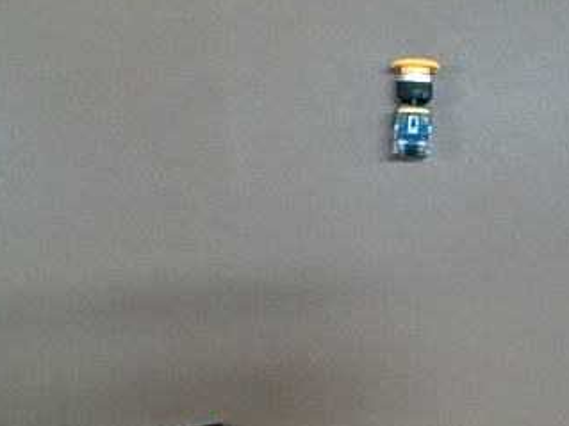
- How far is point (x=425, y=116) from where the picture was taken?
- 54.6 centimeters
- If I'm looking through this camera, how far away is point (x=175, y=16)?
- 59.4 centimeters
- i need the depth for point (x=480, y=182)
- 57.3 centimeters
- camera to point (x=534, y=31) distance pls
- 56.2 centimeters
